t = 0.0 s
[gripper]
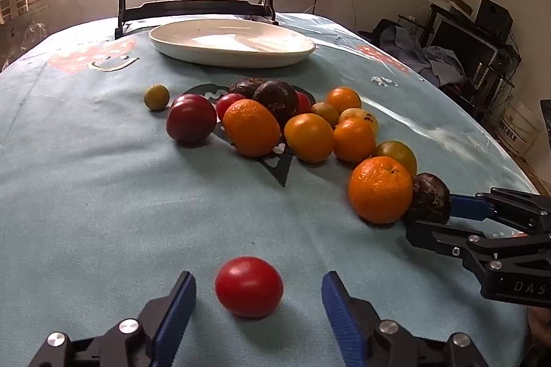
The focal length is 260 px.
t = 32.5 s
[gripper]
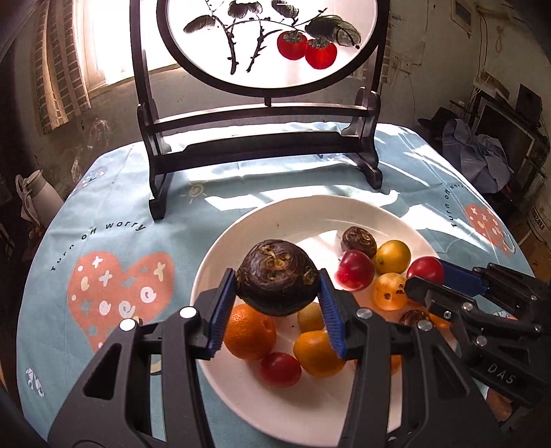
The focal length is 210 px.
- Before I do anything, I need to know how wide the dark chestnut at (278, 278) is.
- 44 millimeters wide.
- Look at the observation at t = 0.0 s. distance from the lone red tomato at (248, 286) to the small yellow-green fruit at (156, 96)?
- Just about 194 millimeters.
